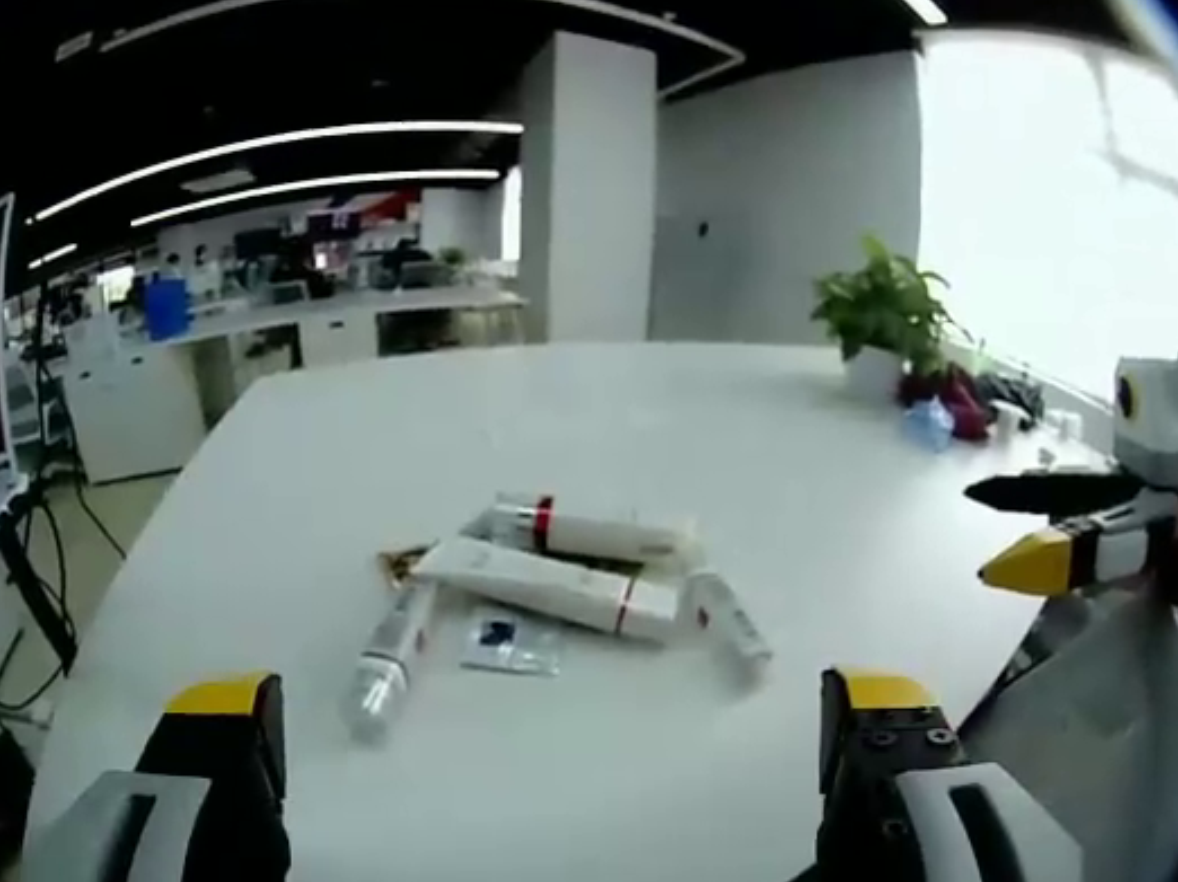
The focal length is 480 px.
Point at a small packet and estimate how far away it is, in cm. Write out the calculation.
Pixel: (515, 641)
Edges: (467, 634), (561, 647)
Size in the image = sqrt((561 - 467)^2 + (647 - 634)^2) = 95 px
Real size ≈ 6.4 cm
Distance = focal length * real size / size in the image = 480 * 6.4 / 95 = 32.3 cm
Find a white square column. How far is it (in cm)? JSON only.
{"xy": [590, 89], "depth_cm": 212.6}
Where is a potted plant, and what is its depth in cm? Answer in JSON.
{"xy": [885, 314], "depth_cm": 74.9}
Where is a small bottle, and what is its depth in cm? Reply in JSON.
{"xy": [398, 639], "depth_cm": 26.9}
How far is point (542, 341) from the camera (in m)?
2.910
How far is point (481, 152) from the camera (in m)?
4.811
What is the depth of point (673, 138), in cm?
294.1
